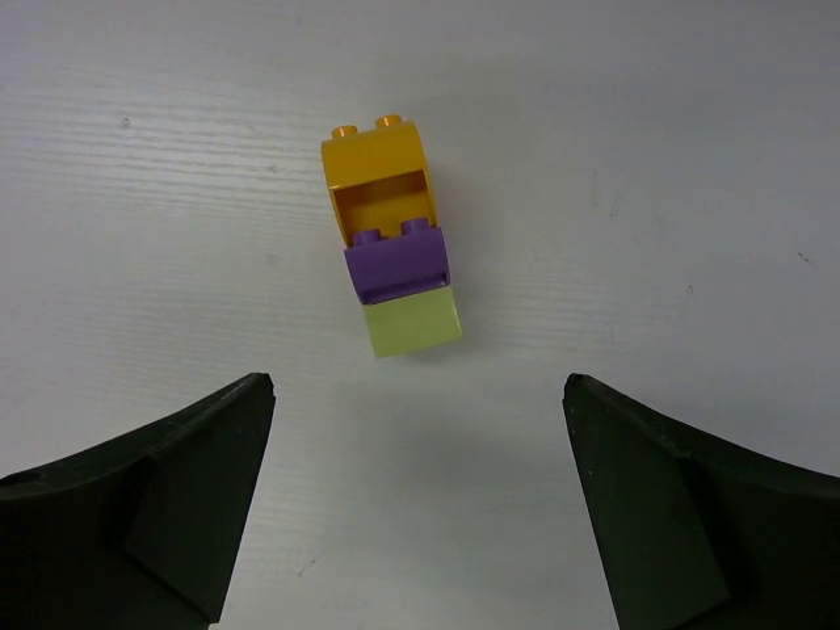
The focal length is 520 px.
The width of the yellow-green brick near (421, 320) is 2 cm.
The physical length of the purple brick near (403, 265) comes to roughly 3 cm.
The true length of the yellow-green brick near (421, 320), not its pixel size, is 3 cm.
